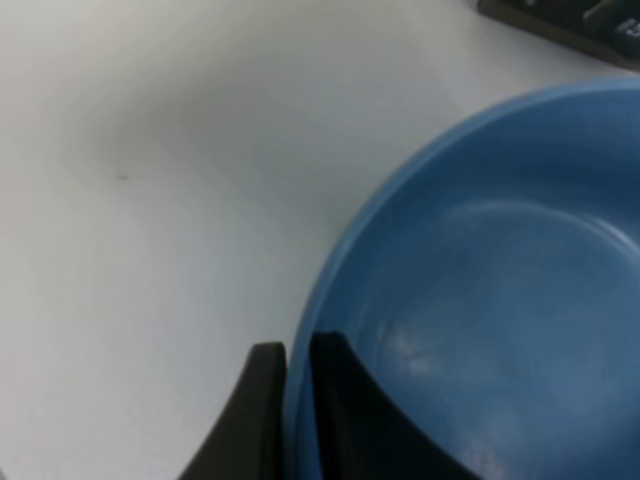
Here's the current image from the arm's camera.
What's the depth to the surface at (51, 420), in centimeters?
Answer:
Maybe 21.0 cm.
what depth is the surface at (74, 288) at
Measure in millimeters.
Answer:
It's 210 mm away.
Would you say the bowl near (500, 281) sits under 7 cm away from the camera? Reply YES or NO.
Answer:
NO.
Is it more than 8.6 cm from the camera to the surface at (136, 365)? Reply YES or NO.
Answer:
YES.
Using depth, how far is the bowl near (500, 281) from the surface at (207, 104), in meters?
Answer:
0.116 m or so.
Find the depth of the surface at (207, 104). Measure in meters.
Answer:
Roughly 0.211 m.
